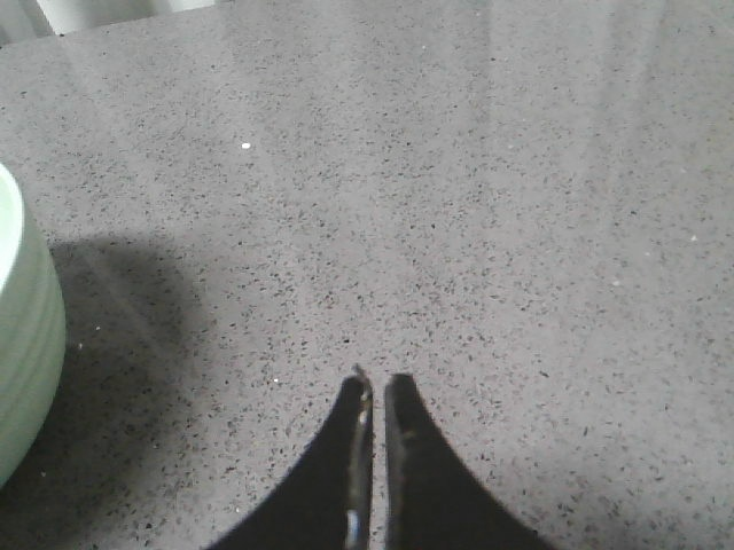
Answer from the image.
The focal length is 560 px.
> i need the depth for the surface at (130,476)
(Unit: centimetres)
Its depth is about 23.4 cm.
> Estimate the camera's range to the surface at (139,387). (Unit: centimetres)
26.3 cm from the camera.
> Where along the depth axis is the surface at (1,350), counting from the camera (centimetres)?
17.9 cm or so.
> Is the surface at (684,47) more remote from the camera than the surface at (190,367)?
Yes.
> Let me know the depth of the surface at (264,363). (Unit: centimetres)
I'd estimate 26.3 cm.
